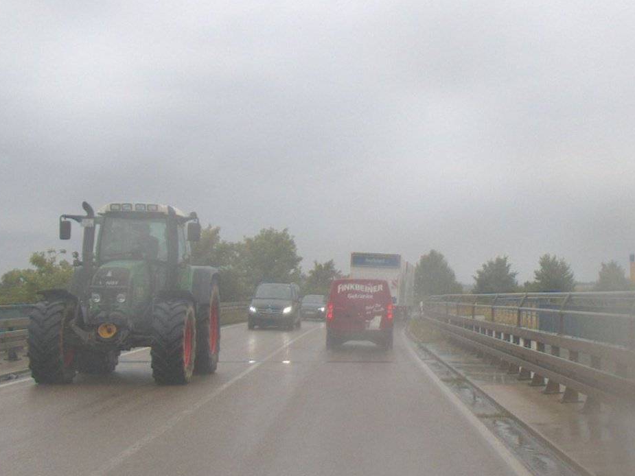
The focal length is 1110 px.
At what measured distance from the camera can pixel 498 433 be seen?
11.9 m

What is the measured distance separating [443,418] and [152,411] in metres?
3.52

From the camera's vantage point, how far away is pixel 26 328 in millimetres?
26774

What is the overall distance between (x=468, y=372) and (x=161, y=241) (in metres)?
6.34

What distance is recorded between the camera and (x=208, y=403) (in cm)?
1451

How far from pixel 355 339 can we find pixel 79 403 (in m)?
15.3

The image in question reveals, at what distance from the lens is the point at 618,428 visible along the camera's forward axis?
11.6 m

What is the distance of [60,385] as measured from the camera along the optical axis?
58.1 ft

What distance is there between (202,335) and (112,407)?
210 inches

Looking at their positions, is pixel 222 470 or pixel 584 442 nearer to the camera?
pixel 222 470

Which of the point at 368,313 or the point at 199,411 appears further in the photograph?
the point at 368,313

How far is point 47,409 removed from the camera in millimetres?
14102

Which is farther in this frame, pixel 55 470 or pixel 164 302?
pixel 164 302

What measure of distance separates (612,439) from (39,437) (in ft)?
18.5

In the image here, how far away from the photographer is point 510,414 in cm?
1355

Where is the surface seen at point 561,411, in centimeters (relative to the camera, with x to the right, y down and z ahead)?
(285, 193, 1274)

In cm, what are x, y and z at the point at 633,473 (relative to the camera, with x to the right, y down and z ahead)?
(249, 177, 854)

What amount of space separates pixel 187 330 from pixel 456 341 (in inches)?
569

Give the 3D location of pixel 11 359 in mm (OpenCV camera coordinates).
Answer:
(-6212, 2361, 22887)

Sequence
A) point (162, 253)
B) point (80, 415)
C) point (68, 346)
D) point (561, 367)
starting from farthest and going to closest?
point (162, 253), point (68, 346), point (561, 367), point (80, 415)

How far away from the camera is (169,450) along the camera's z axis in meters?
10.2

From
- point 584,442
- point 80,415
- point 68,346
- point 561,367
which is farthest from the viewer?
point 68,346

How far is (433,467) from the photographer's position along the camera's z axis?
9253mm
